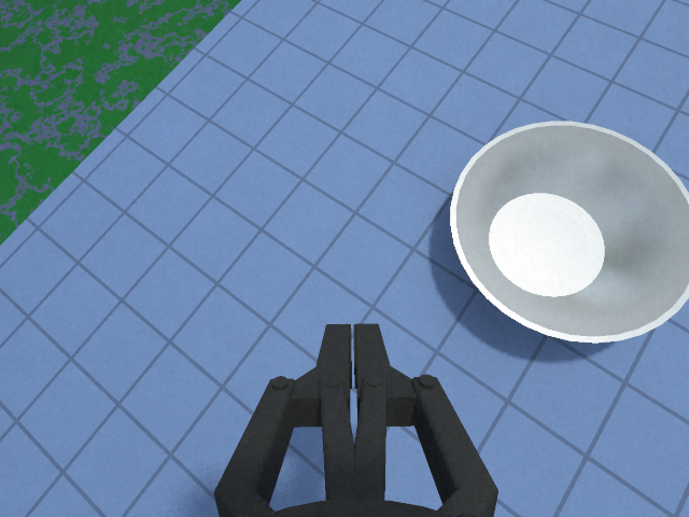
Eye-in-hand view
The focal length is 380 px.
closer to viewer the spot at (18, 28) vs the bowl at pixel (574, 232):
bowl at pixel (574, 232)
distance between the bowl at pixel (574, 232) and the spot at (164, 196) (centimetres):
28.2
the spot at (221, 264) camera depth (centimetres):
25.6
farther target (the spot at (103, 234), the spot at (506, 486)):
spot at (103, 234)
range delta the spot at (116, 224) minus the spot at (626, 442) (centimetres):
6.9
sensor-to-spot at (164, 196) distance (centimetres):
27.6
